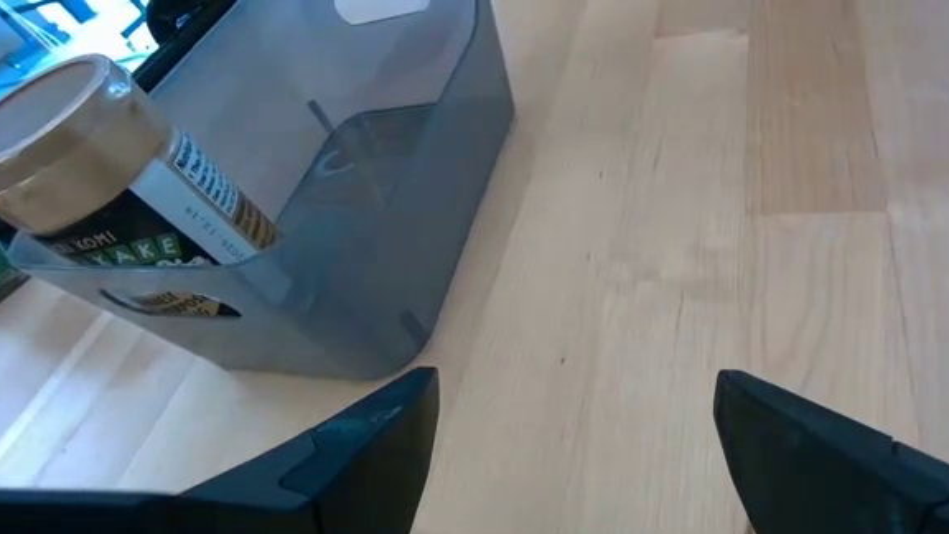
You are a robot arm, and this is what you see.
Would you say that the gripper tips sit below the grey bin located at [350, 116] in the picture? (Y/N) Y
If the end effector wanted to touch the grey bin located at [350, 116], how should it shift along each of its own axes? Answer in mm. left: 112, up: 51 and forward: 250
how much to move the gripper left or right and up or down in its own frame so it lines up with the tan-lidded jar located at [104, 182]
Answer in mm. left: 134 and up: 35
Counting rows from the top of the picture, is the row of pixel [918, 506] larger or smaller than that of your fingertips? larger
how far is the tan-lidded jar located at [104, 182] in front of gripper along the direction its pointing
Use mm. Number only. 66
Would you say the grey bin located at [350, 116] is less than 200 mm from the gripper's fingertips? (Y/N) N
